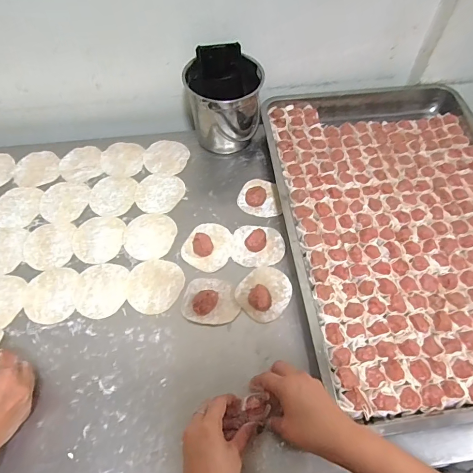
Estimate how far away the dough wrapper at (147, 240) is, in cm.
62.4
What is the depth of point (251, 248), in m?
0.598
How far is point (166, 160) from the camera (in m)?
0.716
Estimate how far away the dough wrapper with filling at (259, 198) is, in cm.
66.3
